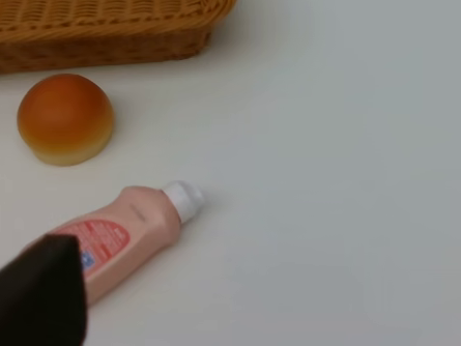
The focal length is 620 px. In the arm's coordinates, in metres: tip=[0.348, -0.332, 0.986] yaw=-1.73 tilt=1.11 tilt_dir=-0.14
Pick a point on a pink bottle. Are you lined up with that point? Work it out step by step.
Pink bottle: at (122, 234)
Spot straight below the gripper: below the image
Gap right in the image: about -0.110 m
Gap up in the image: about 0.139 m
Image right, in the arm's axes = (cos(yaw), sin(yaw)) = (cos(-1.73), sin(-1.73)) = (-0.159, -0.987)
Image up, in the arm's axes = (-sin(yaw), cos(yaw)) = (0.987, -0.159)
Move = gap right * image right + gap up * image up = -0.110 * (-0.159, -0.987) + 0.139 * (0.987, -0.159) = (0.155, 0.086) m
New position = tip + move = (0.348, -0.332) + (0.155, 0.086) = (0.503, -0.246) m
Length of the move = sqrt(0.155^2 + 0.086^2) = 0.177 m
Lined up (within 0.02 m)? 0.177 >= 0.02, so no
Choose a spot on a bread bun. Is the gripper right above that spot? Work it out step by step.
Bread bun: at (64, 113)
Spot straight below the gripper: below the image
Gap right in the image: about -0.165 m
Gap up in the image: about 0.236 m
Image right, in the arm's axes = (cos(yaw), sin(yaw)) = (cos(-1.73), sin(-1.73)) = (-0.159, -0.987)
Image up, in the arm's axes = (-sin(yaw), cos(yaw)) = (0.987, -0.159)
Move = gap right * image right + gap up * image up = -0.165 * (-0.159, -0.987) + 0.236 * (0.987, -0.159) = (0.259, 0.125) m
New position = tip + move = (0.348, -0.332) + (0.259, 0.125) = (0.607, -0.207) m
Length of the move = sqrt(0.259^2 + 0.125^2) = 0.288 m
Lined up (within 0.02 m)? 0.288 >= 0.02, so no
